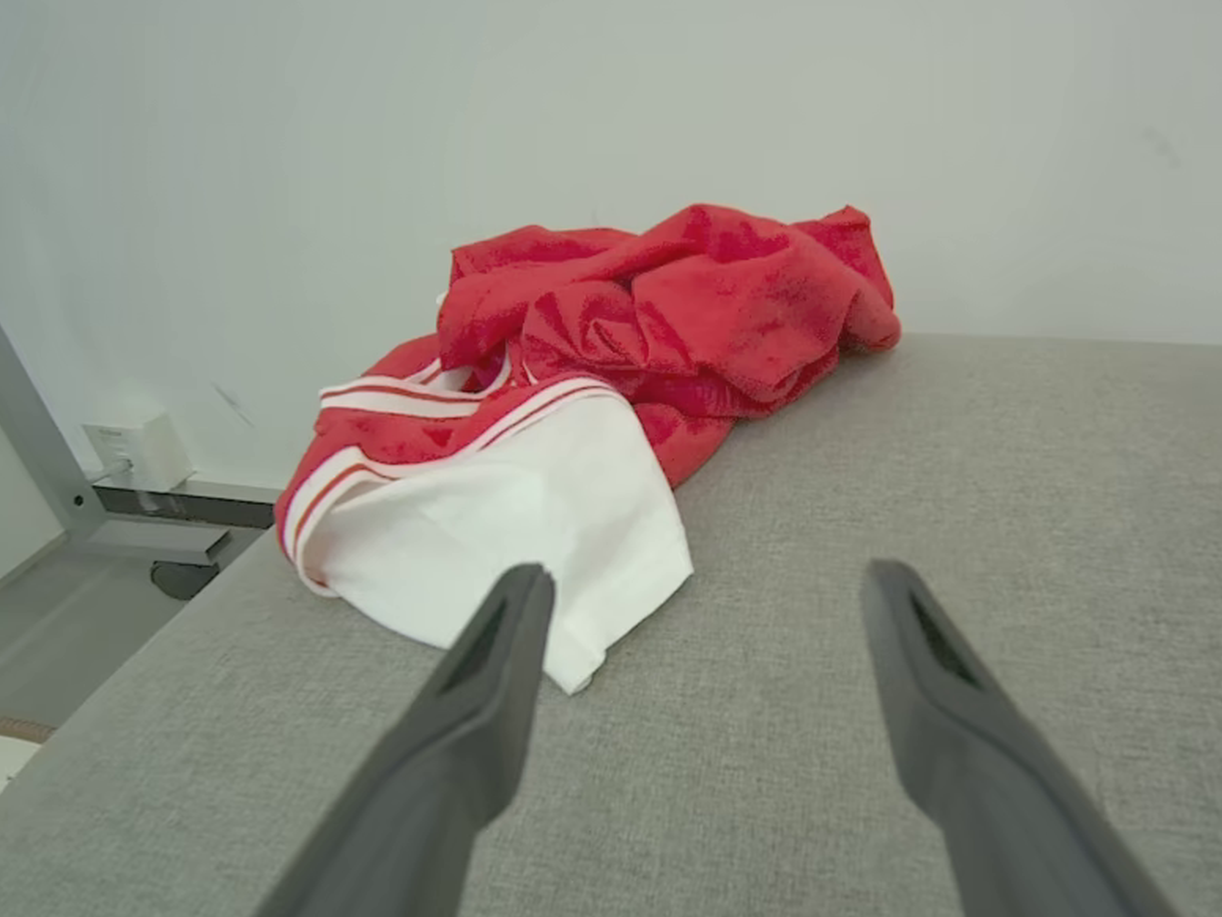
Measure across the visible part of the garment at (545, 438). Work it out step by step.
Real span ≈ 20.9 cm
Edges: (381, 623), (745, 215)
Apparent span = √((745 − 381)² + (623 − 215)²) = 547 px
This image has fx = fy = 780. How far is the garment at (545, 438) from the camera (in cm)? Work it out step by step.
Depth = focal length × real span / apparent span = 780 × 20.9 / 547 = 29.8 cm
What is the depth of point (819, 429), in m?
0.34
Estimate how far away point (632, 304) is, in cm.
32.5
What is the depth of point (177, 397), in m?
0.89
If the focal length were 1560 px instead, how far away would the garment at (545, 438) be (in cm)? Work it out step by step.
Depth = focal length × real span / apparent span = 1560 × 20.9 / 547 = 59.6 cm
